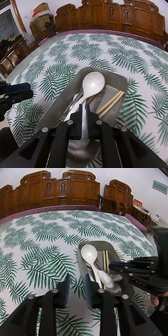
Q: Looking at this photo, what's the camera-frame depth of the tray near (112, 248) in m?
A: 0.267
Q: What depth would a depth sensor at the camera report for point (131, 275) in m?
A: 0.122
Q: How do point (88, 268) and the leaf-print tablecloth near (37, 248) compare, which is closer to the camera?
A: point (88, 268)
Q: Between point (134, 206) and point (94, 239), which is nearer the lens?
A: point (94, 239)
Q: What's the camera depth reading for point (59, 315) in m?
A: 0.146
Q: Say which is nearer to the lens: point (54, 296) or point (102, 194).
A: point (54, 296)
